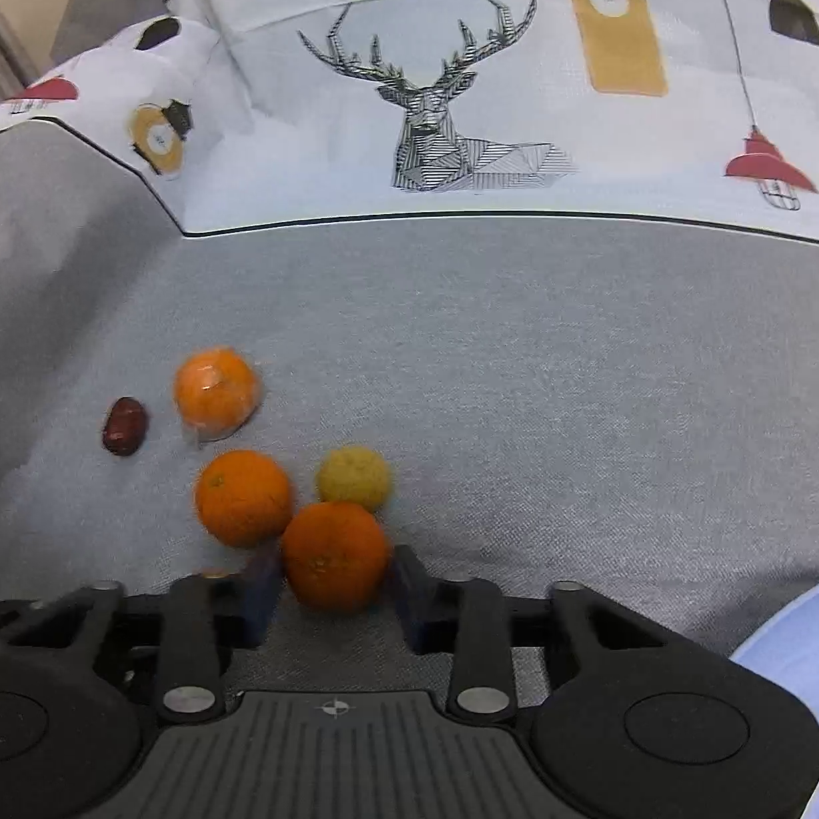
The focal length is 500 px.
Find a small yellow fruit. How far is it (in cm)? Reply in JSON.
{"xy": [354, 474], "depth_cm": 17.5}
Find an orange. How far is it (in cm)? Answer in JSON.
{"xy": [335, 549], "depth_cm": 14.8}
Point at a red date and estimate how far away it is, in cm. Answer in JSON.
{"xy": [128, 420], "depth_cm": 23.7}
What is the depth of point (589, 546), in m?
0.151
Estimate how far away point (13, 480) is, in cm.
24.4
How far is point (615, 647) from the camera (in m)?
0.072
